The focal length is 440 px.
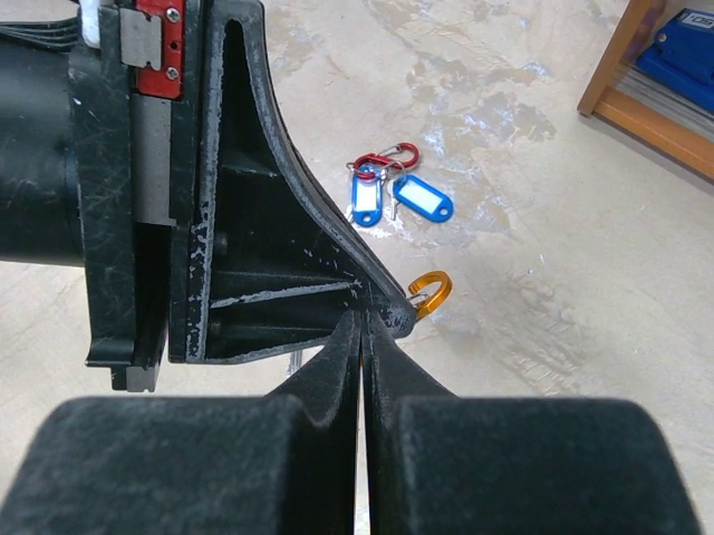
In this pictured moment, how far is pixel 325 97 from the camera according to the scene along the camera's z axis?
36.4 centimetres

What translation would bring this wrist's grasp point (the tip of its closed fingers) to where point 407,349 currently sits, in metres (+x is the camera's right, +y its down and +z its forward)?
(0.030, 0.035, 0.146)

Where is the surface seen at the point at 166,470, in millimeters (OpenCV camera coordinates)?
(-14, 14, 31)

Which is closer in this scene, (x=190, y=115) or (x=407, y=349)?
(x=190, y=115)

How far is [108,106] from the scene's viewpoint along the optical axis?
3.23 inches

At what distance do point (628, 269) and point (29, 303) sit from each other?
44.8 cm

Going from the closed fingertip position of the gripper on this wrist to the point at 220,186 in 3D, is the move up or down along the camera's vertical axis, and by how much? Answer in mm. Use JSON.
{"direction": "up", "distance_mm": 38}

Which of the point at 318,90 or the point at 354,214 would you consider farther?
the point at 318,90

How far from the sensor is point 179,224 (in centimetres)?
10.2

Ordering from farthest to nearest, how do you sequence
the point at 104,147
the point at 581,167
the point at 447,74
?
the point at 447,74 → the point at 581,167 → the point at 104,147

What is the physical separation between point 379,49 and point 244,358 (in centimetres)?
32.4

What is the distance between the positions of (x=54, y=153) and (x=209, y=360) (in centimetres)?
6.8

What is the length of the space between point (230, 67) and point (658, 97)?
33.8 centimetres

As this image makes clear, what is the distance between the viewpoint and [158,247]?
4.44 inches

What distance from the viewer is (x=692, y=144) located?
0.286 metres

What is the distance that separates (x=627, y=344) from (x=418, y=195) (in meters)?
0.171

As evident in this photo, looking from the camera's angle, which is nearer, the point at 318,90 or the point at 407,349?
the point at 407,349

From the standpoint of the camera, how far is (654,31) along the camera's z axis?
0.297 meters

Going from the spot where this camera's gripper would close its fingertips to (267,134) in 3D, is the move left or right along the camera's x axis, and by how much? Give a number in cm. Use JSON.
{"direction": "left", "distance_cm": 2.2}

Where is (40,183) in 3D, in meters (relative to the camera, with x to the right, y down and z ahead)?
(-0.071, -0.020, 0.095)

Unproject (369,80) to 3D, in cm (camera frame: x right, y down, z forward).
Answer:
(0.4, -16.0, 36.3)

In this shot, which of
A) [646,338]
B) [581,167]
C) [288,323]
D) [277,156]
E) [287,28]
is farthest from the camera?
[287,28]

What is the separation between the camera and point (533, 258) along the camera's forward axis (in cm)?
30.2

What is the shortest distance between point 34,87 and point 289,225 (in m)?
0.067

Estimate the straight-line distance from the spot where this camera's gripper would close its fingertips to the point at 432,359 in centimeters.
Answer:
15.5

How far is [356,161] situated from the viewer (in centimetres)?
33.5

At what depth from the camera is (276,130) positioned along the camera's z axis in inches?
4.04
